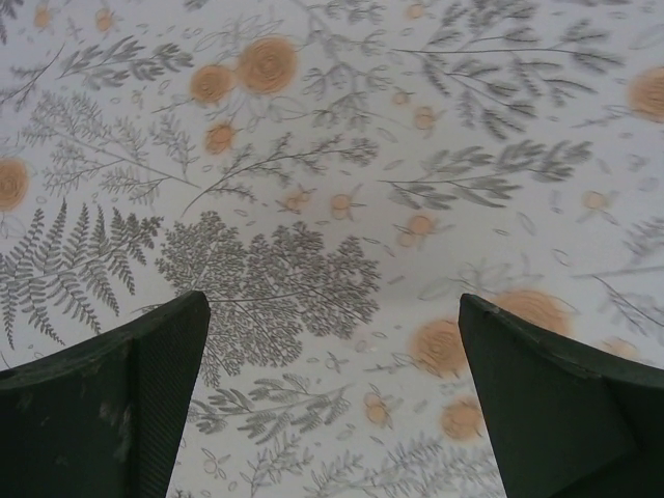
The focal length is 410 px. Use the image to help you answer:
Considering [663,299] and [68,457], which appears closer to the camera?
[68,457]

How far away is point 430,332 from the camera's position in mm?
222

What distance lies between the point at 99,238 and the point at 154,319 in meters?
0.198

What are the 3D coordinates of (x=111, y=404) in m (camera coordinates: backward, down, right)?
(-0.083, 0.032, -0.045)

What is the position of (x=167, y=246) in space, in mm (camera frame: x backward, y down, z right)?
(-265, -2, -105)

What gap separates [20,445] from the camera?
0.061m

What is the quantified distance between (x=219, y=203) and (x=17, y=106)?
19.2 centimetres

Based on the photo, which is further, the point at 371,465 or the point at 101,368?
the point at 371,465

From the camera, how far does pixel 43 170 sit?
295 millimetres

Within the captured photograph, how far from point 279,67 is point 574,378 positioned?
24.3cm

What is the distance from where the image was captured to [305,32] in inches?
10.11

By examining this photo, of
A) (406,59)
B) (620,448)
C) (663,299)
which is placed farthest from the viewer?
(406,59)

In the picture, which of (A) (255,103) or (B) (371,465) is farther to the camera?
(A) (255,103)

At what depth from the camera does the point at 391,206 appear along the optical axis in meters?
0.233

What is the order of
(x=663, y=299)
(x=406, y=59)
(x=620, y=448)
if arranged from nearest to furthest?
1. (x=620, y=448)
2. (x=663, y=299)
3. (x=406, y=59)

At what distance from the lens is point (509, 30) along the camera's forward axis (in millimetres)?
228

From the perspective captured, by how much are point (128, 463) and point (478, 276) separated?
18.3 cm

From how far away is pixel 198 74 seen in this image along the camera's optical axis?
27.2 cm

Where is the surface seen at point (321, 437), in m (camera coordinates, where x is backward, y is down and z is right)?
(-0.230, 0.107, -0.004)

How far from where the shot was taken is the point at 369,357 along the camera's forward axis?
0.228 m

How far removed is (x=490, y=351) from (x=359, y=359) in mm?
117

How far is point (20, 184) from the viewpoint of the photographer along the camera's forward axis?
299 millimetres
